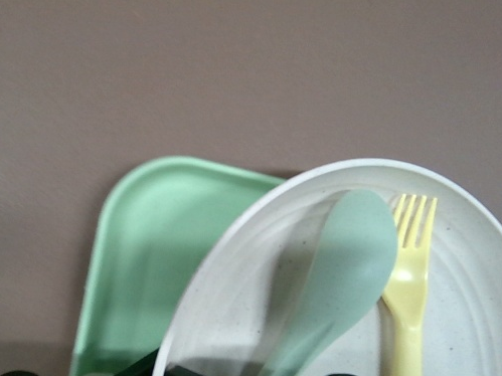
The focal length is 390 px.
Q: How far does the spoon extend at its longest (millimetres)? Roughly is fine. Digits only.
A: 71
